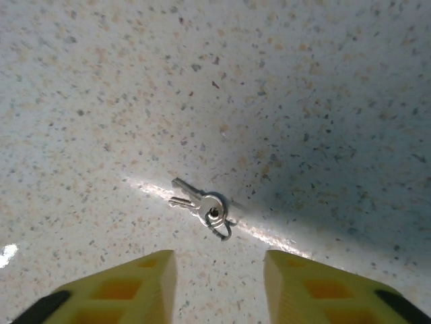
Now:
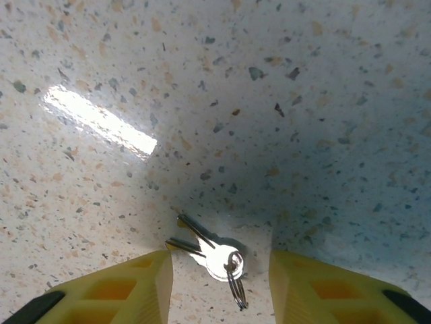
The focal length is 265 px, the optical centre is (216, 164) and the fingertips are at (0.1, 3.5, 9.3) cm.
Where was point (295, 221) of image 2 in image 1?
[251, 163]
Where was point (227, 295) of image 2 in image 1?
[223, 245]
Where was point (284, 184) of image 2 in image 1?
[234, 135]
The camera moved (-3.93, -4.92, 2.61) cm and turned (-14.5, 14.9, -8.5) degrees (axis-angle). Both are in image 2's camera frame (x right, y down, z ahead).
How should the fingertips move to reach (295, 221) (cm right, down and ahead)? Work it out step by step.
Match in image 1: (251, 163)
Lens distortion: small
With the camera's turn undone = (251, 163) rotated by (14.5, -14.9, 8.5) degrees = (186, 94)
Shift in y = 94 − 221 = -127 px
Pixels from centre = 94 − 164 = -70 px
Depth = (focal length × move down − pixels from centre × move ahead) / shift = (265 × (-4.92) − (-70) × 2.61) / (-127) = (-1303.8 − (-182.7)) / (-127) = -1121.1 / (-127) = 8.8 cm
Right of the camera = (x − centre x) × depth / focal length = (295 − 216) × 8.8 / 265 = 2.6 cm
Down from the camera = (y − centre y) × depth / focal length = (221 − 164) × 8.8 / 265 = 1.9 cm
Offset = (right, down, depth) − fingertips = (2.6, 1.9, 8.8) − (0.1, 3.5, 9.3) = (2.5, -1.6, -0.5) cm
Is that point where the fingertips would close? maybe
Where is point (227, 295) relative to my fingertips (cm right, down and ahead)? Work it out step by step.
Match in image 1: (223, 245)
Lens distortion: small
With the camera's turn undone = (223, 245) rotated by (14.5, -14.9, 8.5) degrees = (147, 172)
Shift in y = 172 − 295 = -123 px
Pixels from centre = 172 − 164 = 8 px
Depth = (focal length × move down − pixels from centre × move ahead) / shift = (265 × (-4.92) − 8 × 2.61) / (-123) = (-1303.8 − 20.88) / (-123) = -1324.68 / (-123) = 10.8 cm
Right of the camera = (x − centre x) × depth / focal length = (227 − 216) × 10.8 / 265 = 0.4 cm
Down from the camera = (y − centre y) × depth / focal length = (295 − 164) × 10.8 / 265 = 5.3 cm
Offset = (right, down, depth) − fingertips = (0.4, 5.3, 10.8) − (0.1, 3.5, 9.3) = (0.3, 1.8, 1.5) cm
Is that point where the fingertips would close? no
